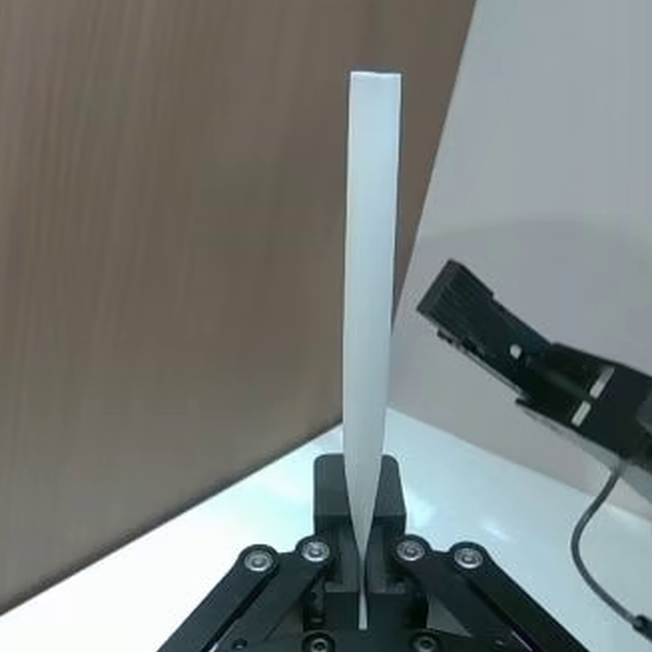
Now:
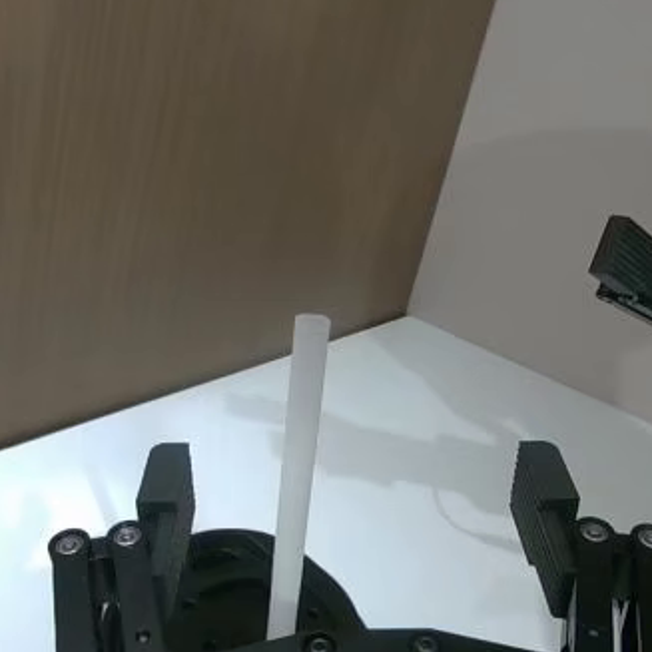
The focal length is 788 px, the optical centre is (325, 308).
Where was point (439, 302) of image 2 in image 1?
[407, 386]
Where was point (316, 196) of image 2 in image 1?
[284, 309]
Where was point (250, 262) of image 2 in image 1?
[220, 386]
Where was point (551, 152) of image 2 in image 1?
[514, 240]
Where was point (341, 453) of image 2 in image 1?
hidden
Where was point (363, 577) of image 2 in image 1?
out of view
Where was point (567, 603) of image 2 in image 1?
on the gripper
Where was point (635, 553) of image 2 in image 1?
on the gripper
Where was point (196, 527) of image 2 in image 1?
out of view
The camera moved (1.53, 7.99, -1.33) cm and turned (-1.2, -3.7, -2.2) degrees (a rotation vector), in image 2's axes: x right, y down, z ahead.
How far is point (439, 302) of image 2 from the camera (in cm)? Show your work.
Match in image 1: (407, 386)
Lens distortion: small
Without the rotation = (407, 386) rotated by (1.2, 3.7, 2.2) degrees = (456, 374)
Shift in y = 374 − 302 = 72 px
Pixels from centre = 374 − 308 = 66 px
Depth = (focal length × move down − pixels from centre × move ahead) / shift = (788 × 7.99 − 66 × (-1.33)) / 72 = (6296.12 − (-87.78)) / 72 = 6383.9 / 72 = 88.7 cm
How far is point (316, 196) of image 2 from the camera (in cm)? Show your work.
Match in image 1: (284, 309)
Lens distortion: small
Without the rotation = (284, 309) rotated by (1.2, 3.7, 2.2) degrees = (335, 292)
Shift in y = 292 − 196 = 96 px
Pixels from centre = 292 − 308 = -16 px
Depth = (focal length × move down − pixels from centre × move ahead) / shift = (788 × 7.99 − (-16) × (-1.33)) / 96 = (6296.12 − 21.28) / 96 = 6274.84 / 96 = 65.4 cm
